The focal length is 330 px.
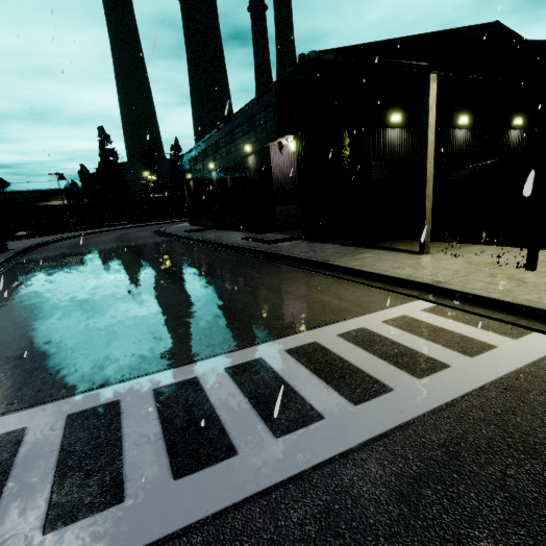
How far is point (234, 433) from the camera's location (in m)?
3.58

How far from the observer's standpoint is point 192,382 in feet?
15.6

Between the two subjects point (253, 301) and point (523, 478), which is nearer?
point (523, 478)

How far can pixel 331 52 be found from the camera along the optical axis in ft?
49.2

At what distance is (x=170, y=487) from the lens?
2947mm

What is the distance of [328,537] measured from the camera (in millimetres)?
2343

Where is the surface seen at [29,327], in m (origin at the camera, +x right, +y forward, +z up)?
(-5.81, 8.02, -1.34)

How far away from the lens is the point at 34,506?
2880 mm

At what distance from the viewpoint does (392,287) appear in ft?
27.3

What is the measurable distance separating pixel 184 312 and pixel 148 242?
21.2 m

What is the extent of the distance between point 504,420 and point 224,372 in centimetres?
356

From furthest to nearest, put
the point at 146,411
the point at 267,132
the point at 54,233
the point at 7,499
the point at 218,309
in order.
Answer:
the point at 54,233
the point at 267,132
the point at 218,309
the point at 146,411
the point at 7,499

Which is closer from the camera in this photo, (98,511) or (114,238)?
(98,511)

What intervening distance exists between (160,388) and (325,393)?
2336 mm

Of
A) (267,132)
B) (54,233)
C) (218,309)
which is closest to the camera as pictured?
(218,309)

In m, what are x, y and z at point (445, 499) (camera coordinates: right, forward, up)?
(1.39, 2.55, -1.84)

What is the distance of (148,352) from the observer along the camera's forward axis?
593cm

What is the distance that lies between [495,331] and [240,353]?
14.1 feet

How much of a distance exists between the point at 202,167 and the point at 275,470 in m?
33.9

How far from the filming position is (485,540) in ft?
7.24

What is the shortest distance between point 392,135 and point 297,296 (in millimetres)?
12513

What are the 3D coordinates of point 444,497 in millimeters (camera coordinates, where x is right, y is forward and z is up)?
(1395, 2566, -1834)

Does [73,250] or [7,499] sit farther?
[73,250]
